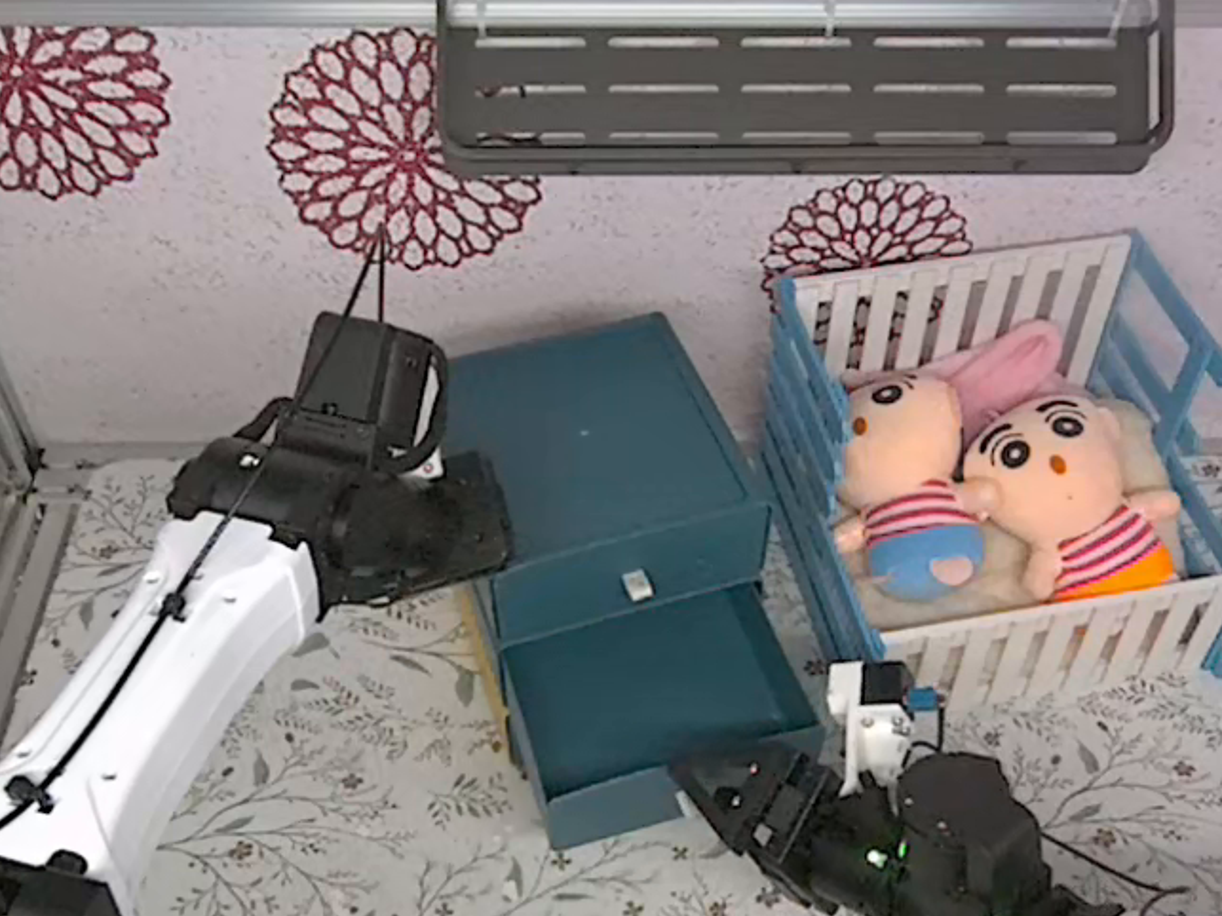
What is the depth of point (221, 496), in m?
0.611
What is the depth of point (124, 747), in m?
0.515
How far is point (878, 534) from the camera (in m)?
1.051
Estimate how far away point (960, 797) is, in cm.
70.6
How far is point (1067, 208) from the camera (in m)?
1.116
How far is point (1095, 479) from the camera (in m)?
1.023
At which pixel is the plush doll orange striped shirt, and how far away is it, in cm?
(1051, 472), 102.0 cm
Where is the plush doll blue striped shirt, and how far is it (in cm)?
(928, 546), 103.8 cm
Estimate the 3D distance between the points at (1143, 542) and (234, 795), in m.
0.689
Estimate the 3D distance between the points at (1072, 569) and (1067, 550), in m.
0.015
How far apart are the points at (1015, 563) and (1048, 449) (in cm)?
9.1
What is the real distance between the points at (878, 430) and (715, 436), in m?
0.167
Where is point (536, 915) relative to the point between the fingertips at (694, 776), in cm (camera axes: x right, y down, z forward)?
-10.3, 10.7, 8.9
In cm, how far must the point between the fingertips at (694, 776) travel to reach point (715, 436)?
22.8
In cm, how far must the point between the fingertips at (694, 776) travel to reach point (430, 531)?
24.1
